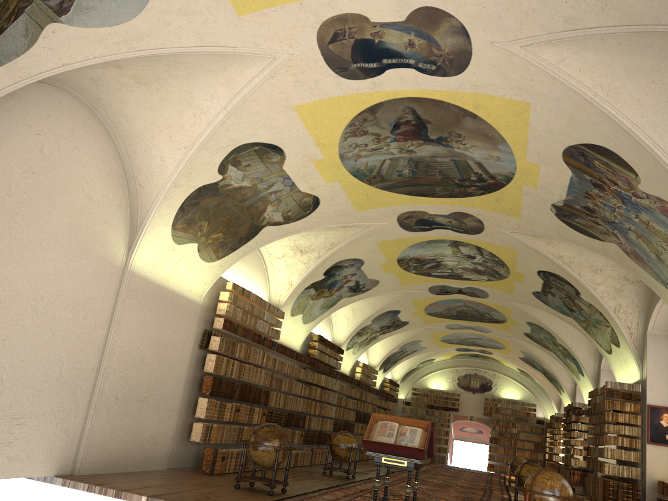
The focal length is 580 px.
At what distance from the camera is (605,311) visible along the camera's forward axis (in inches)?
643

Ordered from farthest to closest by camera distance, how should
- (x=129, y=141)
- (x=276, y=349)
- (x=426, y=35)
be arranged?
(x=276, y=349)
(x=129, y=141)
(x=426, y=35)

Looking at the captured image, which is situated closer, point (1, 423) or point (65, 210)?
point (1, 423)

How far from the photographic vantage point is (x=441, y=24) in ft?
27.8

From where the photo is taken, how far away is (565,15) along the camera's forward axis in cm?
743

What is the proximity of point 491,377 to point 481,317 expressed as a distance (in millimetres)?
15063

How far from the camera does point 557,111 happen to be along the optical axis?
947cm

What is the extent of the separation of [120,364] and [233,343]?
12.9 ft

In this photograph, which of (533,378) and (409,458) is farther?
(533,378)

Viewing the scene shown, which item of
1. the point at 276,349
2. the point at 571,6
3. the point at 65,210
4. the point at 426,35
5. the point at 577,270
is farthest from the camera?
the point at 276,349

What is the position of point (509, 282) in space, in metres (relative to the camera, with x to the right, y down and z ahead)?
(6.16, 0.73, 20.36)

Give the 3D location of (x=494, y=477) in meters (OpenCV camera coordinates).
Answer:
(8.86, 11.90, 32.01)

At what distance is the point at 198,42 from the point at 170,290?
629 centimetres

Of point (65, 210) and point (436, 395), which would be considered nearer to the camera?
point (65, 210)

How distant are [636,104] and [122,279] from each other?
31.9ft

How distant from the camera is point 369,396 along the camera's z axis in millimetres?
31594

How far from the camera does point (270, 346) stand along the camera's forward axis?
17859 mm

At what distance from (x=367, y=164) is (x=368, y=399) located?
2054cm

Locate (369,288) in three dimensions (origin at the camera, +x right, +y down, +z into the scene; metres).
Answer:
(1.37, 1.03, 22.29)

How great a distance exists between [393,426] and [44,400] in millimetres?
6572

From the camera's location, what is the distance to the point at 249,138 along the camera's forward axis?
11.5 metres

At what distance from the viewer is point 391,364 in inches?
1414

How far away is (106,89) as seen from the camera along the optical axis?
1021 cm
